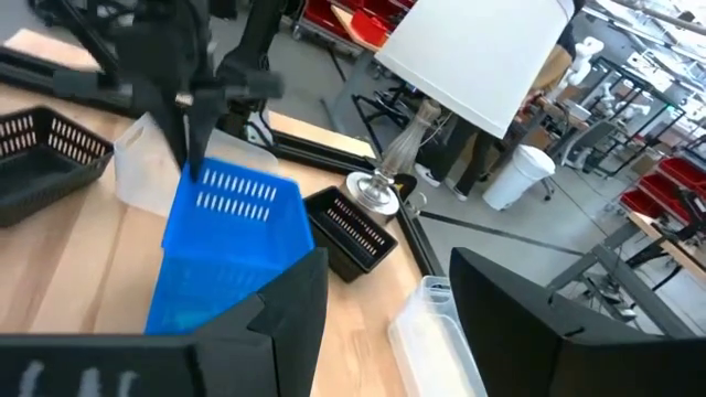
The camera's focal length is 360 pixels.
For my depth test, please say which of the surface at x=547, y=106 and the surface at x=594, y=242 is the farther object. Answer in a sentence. Of the two, the surface at x=547, y=106 and the surface at x=594, y=242, the farther is the surface at x=594, y=242.
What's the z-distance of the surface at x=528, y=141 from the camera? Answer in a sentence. The surface at x=528, y=141 lies at roughly 3.44 m from the camera.
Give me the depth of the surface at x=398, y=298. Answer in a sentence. The camera sees the surface at x=398, y=298 at a depth of 0.59 m.
